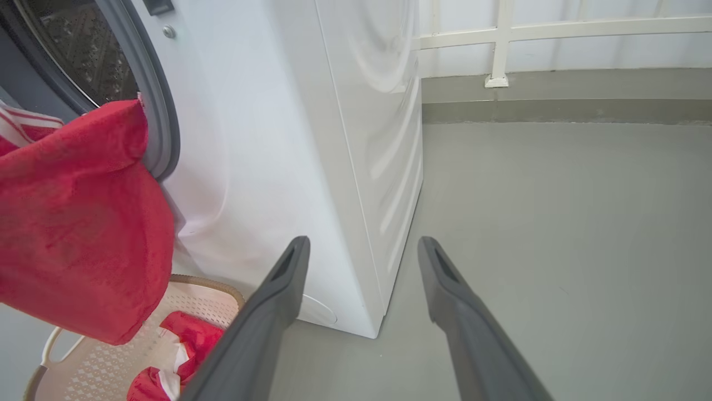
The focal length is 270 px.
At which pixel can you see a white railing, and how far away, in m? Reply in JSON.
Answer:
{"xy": [500, 39], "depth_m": 0.729}

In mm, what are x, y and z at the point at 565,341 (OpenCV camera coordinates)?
(277, 189, 353)

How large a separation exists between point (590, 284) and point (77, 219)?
2.118 feet

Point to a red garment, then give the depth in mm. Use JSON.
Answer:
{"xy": [77, 223], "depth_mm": 244}

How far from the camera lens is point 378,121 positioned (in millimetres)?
305

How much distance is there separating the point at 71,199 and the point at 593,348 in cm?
60.6

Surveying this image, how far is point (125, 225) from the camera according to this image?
289 mm

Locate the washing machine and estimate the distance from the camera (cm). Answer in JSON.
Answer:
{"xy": [311, 139], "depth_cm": 18.4}

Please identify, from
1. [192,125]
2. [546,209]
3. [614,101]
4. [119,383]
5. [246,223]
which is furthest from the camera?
[614,101]

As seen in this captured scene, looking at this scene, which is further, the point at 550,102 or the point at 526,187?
the point at 550,102

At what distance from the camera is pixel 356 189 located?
10.39 inches

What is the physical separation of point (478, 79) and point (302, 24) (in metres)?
0.860

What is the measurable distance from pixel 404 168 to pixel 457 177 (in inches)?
10.08

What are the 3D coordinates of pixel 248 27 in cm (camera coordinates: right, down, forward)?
(-5.8, -9.3, 14.5)

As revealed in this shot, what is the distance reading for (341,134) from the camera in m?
0.223

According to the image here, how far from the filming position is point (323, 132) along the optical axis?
196 mm

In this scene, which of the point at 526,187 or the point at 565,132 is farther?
the point at 565,132

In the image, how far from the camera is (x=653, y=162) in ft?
1.862

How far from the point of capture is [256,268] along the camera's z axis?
34.1 centimetres

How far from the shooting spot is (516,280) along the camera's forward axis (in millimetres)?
433

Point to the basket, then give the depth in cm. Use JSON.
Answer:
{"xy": [212, 301], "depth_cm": 40.6}
